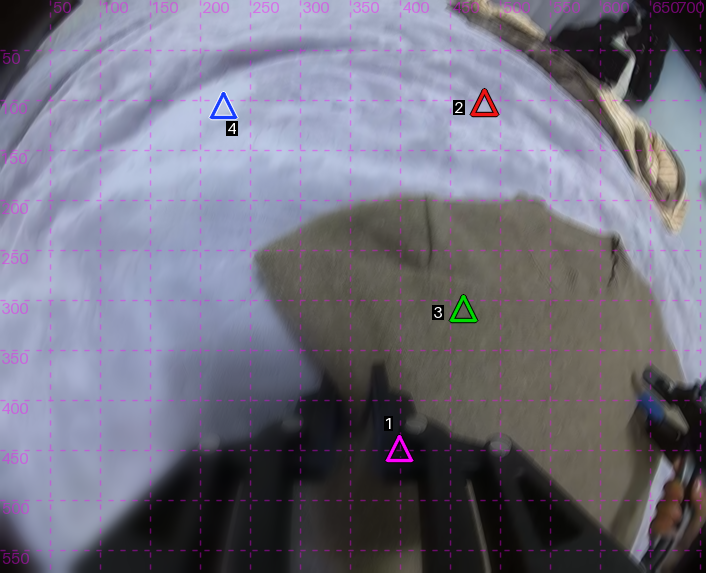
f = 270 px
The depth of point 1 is 71 mm.
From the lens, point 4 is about 152 mm away.
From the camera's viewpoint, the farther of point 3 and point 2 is point 2.
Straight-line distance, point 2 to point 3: 232 mm.
